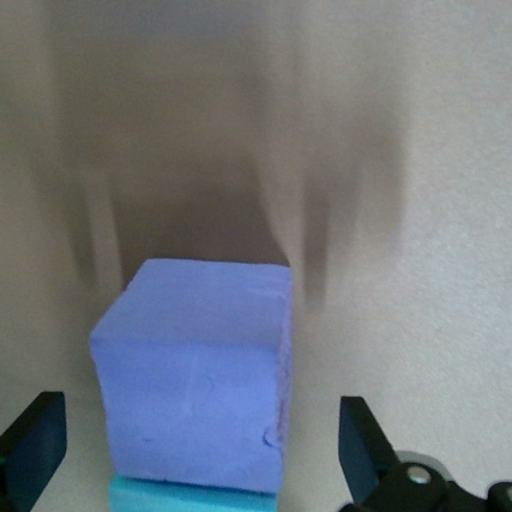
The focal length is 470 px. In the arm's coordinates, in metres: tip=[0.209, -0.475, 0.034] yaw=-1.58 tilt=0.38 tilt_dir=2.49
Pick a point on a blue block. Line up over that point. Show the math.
Blue block: pixel (190, 349)
Where the gripper would land: (203, 419)
Offset right in the picture ≈ 0.002 m
Offset up in the picture ≈ 0.040 m
Picture right, in the arm's axes = (cos(yaw), sin(yaw)) = (cos(-1.58), sin(-1.58)) = (-0.009, -1.000)
Picture up, in the arm's axes = (-sin(yaw), cos(yaw)) = (1.000, -0.009)
Move = offset right × picture right + offset up × picture up = 0.002 × (-0.009, -1.000) + 0.040 × (1.000, -0.009) = (0.040, -0.002) m
New position = tip + move = (0.209, -0.475) + (0.040, -0.002) = (0.249, -0.477) m
Length of the move = √(0.040² + (-0.002)²) = 0.040 m
Lined up already (within 0.02 m)? 0.040 ≥ 0.02, so no
